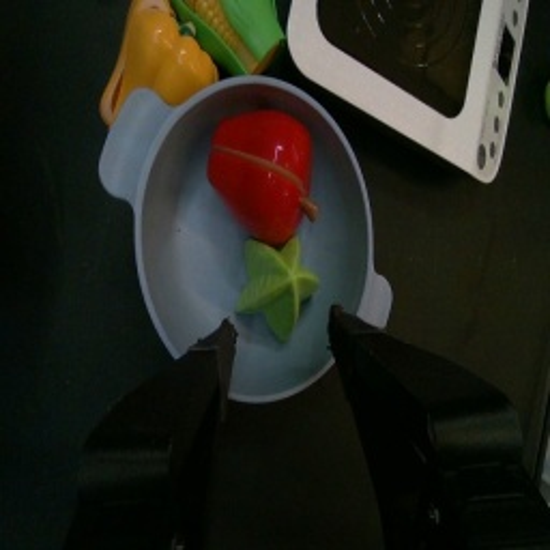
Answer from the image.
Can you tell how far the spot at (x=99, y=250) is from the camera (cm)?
21.1 cm.

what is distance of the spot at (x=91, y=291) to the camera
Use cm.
21.1 cm.

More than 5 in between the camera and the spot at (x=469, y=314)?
Yes.

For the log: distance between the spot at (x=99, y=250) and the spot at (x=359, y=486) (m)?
0.237 m.

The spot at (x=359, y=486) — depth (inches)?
10.8 in.

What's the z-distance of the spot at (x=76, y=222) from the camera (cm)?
20.7 cm.

